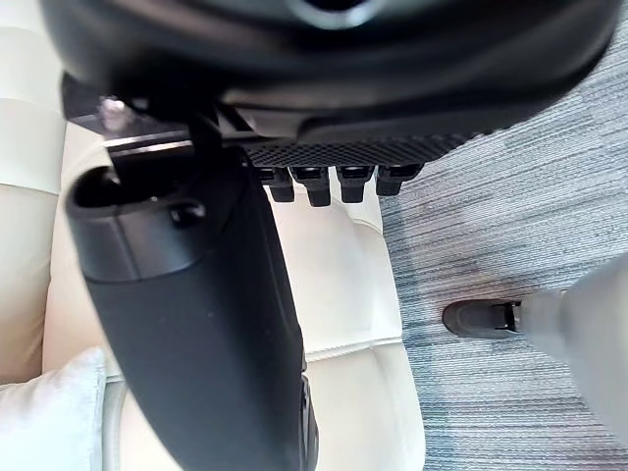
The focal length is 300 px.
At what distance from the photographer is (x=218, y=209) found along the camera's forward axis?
0.046 m

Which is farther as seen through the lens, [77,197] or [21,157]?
[21,157]

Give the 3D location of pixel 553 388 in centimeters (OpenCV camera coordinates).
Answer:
(37.7, 23.9, 47.4)

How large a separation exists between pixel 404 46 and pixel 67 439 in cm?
46.3

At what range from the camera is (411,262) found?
60.6 cm

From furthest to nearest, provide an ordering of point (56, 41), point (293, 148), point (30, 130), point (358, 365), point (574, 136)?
1. point (30, 130)
2. point (574, 136)
3. point (358, 365)
4. point (293, 148)
5. point (56, 41)

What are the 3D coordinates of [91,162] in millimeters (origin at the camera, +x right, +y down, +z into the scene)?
(-377, -128, 485)

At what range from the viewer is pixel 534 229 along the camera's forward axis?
20.46 inches

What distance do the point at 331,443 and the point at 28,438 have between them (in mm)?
311

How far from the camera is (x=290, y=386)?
0.223 ft

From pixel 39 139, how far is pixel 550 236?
3.376 ft

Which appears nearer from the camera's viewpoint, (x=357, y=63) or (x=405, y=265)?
(x=357, y=63)

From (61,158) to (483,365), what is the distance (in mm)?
934

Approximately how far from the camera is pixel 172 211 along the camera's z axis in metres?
0.040

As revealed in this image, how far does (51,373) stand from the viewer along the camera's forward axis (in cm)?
33.1

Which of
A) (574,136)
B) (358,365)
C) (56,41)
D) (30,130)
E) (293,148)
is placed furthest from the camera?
(30,130)

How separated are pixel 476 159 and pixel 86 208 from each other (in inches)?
25.98

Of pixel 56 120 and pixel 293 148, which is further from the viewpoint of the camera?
pixel 56 120

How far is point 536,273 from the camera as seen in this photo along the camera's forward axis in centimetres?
50.7

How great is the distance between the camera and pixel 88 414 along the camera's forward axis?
33.7 centimetres

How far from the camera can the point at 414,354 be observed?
1.892ft

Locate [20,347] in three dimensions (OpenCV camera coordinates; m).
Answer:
(-0.531, 0.190, 0.509)

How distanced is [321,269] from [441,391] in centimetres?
41.2
